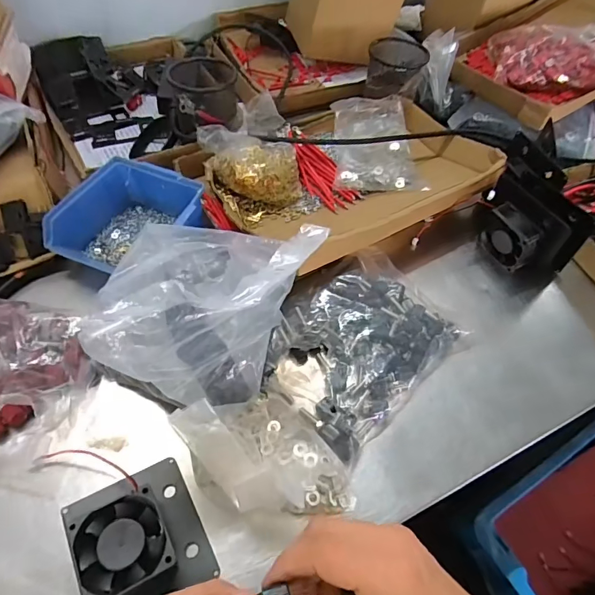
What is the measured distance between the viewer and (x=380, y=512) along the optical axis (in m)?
0.339

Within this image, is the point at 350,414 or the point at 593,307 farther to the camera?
the point at 593,307

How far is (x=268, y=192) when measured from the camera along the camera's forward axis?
0.506 metres

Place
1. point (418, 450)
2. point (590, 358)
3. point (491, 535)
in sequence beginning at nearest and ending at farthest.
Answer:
point (418, 450) < point (590, 358) < point (491, 535)

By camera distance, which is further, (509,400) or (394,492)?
(509,400)

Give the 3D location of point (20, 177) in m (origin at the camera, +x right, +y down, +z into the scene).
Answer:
(-0.309, -0.134, 0.469)

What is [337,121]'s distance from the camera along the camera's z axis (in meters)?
0.574

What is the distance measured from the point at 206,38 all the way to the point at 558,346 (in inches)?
28.60

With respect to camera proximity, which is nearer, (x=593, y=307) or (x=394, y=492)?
(x=394, y=492)

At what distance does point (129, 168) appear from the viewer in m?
0.485

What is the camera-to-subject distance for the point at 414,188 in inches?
20.93

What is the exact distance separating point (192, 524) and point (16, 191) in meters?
0.399

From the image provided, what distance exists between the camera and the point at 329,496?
33.8 centimetres

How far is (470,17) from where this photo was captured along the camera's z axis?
29.47 inches

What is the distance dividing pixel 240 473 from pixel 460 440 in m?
0.201

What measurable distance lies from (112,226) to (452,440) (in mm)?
436

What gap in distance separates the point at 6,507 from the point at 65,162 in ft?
1.422

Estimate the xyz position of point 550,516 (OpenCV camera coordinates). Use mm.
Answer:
(418, 361, 694)

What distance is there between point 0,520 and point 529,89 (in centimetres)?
82.7

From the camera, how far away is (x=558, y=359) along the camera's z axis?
1.412 ft

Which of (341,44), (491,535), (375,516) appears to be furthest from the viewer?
(341,44)

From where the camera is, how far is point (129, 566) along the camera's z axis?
0.946ft

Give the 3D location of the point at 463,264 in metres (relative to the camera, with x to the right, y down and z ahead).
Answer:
(0.200, -0.040, 0.508)
